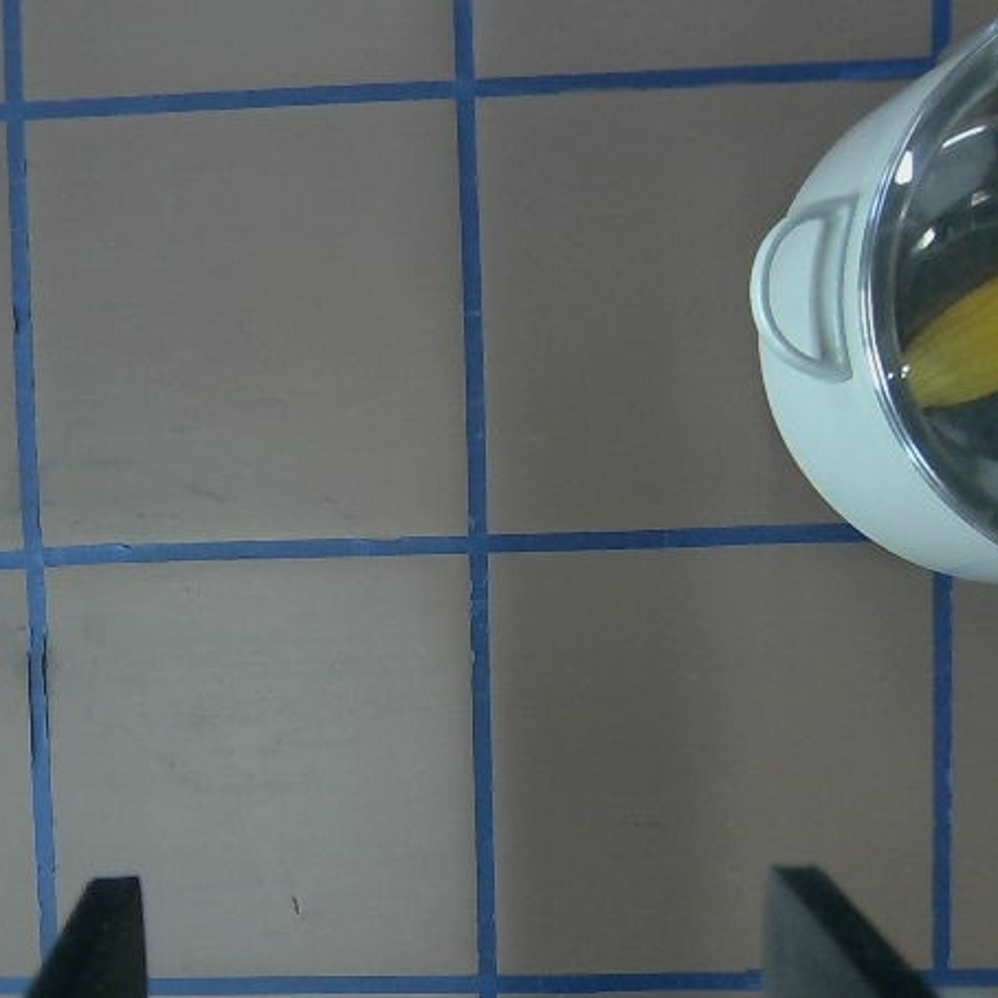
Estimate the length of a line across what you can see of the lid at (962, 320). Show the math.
Actual size ≈ 18.1 cm
Endpoints: (962, 49), (962, 517)
Apparent size = 517 − 49 = 468 px
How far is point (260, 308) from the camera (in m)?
0.536
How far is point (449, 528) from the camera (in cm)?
53.6
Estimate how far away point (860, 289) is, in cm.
39.1
